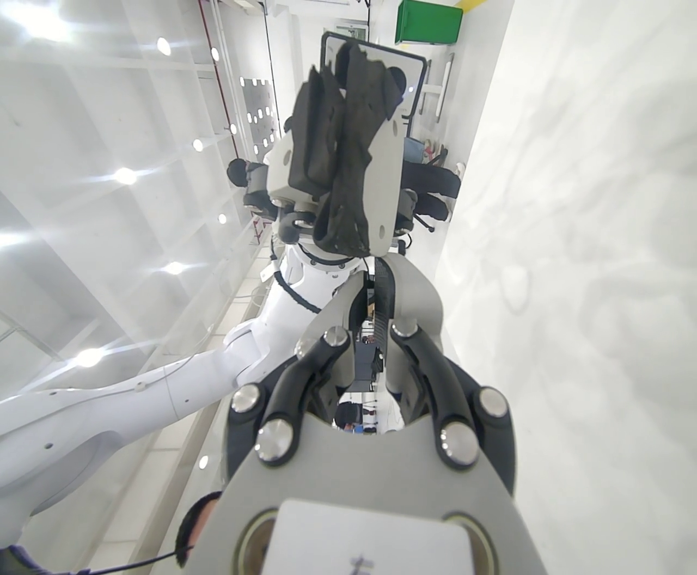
depth of the spot at (x=97, y=61): 3.09 meters
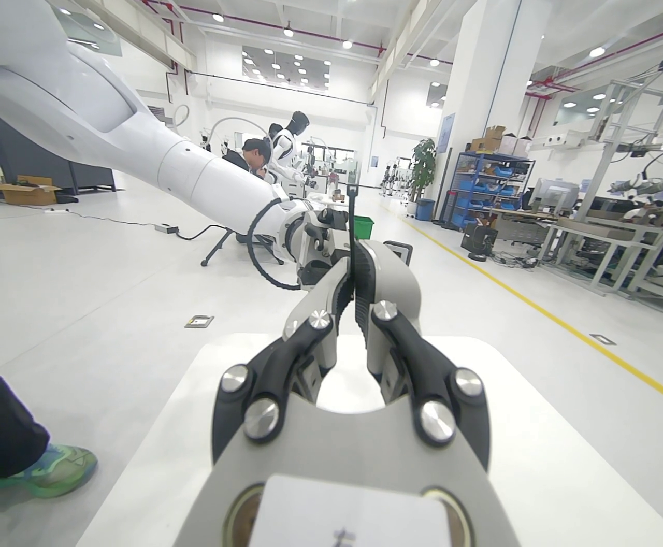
depth of the spot at (x=463, y=290): 2.34 meters
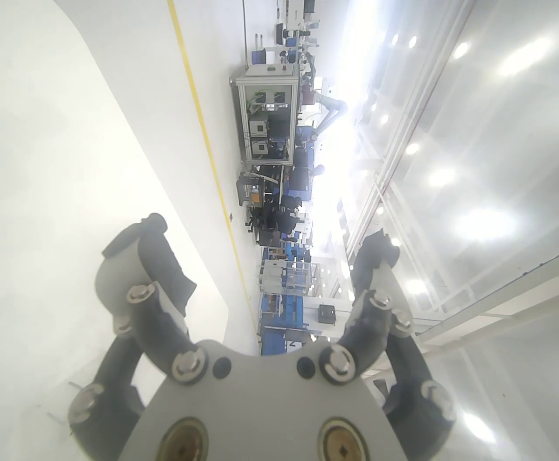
depth of the spot at (x=439, y=57): 4.12 meters
